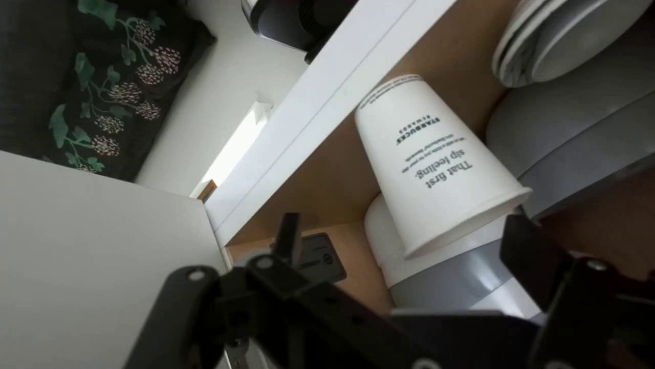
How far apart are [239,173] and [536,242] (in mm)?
238

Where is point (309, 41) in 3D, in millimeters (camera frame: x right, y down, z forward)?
(-24, -178, 461)

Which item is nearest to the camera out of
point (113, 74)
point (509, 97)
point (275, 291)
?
point (275, 291)

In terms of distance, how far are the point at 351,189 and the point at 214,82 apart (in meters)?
0.781

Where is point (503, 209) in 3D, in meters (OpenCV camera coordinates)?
(0.089, 0.012, 0.192)

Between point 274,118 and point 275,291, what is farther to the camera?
point 274,118

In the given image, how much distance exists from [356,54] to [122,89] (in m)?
1.027

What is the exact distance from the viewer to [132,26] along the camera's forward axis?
950mm

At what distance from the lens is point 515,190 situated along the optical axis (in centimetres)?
18.4

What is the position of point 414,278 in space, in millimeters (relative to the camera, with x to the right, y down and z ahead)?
(82, 88, 359)

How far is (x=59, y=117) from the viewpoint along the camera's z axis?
122.0 centimetres

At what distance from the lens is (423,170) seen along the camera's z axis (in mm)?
195

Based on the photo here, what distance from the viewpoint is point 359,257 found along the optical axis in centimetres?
44.4

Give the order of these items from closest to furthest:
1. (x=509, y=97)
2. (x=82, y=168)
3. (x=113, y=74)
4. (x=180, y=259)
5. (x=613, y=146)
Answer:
1. (x=613, y=146)
2. (x=180, y=259)
3. (x=509, y=97)
4. (x=113, y=74)
5. (x=82, y=168)

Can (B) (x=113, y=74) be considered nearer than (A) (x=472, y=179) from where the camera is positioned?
No

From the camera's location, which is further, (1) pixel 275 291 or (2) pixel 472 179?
(2) pixel 472 179

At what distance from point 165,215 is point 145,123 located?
0.978m

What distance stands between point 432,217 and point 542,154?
0.147 metres

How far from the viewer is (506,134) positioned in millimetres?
314

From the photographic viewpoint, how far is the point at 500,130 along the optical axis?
1.059ft

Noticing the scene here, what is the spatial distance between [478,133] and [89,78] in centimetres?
113.6

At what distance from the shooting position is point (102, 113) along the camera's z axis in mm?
1100

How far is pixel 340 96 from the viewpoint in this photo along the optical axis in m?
0.237
